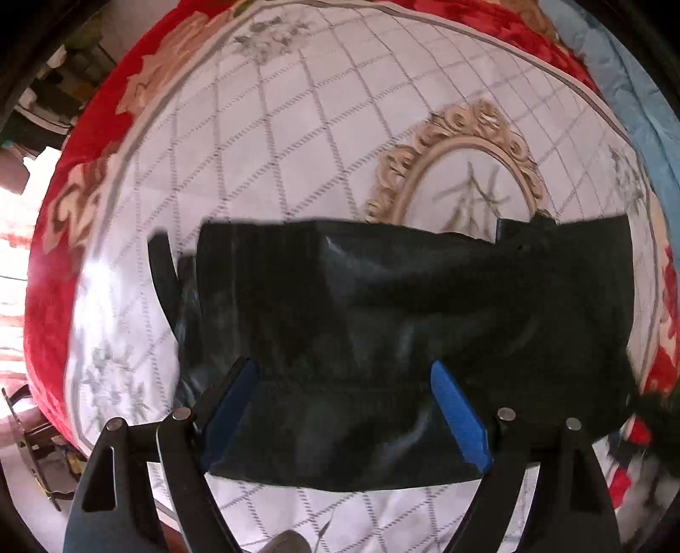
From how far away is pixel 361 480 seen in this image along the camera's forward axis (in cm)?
15.6

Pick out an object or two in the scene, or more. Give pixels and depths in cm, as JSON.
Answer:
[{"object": "beige oval medallion", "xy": [463, 179], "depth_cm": 21.7}, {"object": "white quilted cover", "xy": [298, 141], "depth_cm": 22.1}]

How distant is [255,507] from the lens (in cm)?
19.3

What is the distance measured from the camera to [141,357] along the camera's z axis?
228 millimetres

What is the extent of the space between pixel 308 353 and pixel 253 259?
0.09 meters

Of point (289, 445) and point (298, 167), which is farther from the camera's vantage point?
point (298, 167)

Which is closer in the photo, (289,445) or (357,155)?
(289,445)

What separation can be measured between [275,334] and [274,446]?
0.09 m

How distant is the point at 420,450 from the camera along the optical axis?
155 millimetres

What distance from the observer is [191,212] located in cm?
22.1

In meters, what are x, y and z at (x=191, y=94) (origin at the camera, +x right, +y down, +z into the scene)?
(-0.206, -0.268, 0.238)

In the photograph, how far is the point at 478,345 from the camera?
0.17 m

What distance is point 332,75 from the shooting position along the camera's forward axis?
22.5 centimetres

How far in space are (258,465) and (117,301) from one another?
24.7 centimetres

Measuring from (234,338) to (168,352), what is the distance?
0.351ft

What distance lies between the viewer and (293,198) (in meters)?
0.22

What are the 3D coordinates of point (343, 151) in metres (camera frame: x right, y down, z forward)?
(0.002, -0.129, 0.219)
